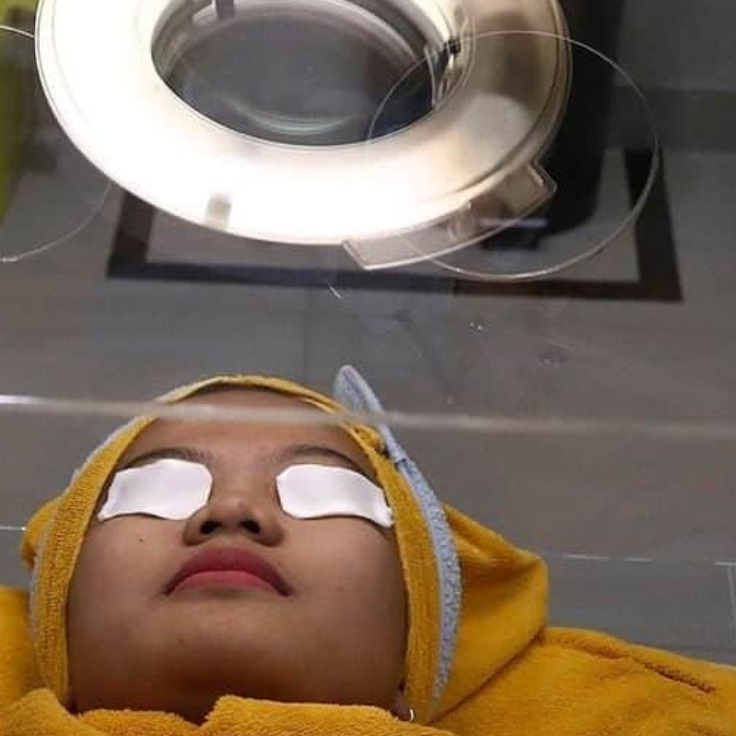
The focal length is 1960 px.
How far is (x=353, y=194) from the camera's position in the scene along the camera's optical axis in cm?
116

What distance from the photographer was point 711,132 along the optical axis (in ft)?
4.14

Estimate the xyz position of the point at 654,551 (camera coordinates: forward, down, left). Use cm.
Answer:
(125, 12, -18)

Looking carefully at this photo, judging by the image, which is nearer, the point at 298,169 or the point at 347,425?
the point at 347,425

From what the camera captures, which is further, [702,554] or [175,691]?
[702,554]

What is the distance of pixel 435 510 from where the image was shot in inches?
44.4

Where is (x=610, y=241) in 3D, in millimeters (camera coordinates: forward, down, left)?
(1200, -76, -146)

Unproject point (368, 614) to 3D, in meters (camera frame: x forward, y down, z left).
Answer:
(1.05, 0.13, 0.00)

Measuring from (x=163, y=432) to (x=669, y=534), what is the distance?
33cm

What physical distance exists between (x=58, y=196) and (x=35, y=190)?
0.02 meters

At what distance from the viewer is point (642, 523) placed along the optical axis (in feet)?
3.91

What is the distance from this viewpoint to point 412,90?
1214mm

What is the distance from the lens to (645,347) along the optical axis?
1.14 m

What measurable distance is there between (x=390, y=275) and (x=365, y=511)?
6.0 inches

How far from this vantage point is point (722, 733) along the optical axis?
4.07ft

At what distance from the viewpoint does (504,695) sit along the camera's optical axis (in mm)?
1224

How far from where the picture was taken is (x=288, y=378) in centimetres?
119

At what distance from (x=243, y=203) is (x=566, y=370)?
217 mm

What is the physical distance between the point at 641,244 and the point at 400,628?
0.95 ft

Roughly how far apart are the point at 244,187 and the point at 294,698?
12.4 inches
